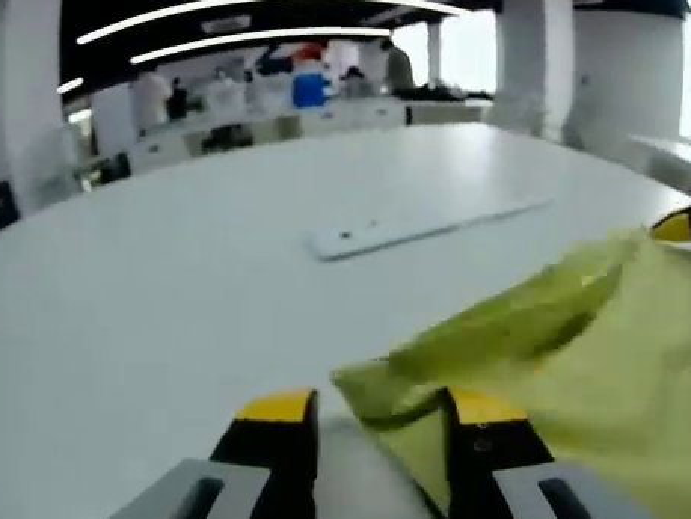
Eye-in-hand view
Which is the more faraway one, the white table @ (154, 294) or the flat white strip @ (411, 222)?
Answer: My answer is the flat white strip.
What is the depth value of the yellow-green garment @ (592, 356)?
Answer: Approximately 12.6 centimeters.
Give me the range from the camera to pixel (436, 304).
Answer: 19.2 centimeters.
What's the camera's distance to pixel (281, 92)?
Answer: 198.0 centimeters or so.
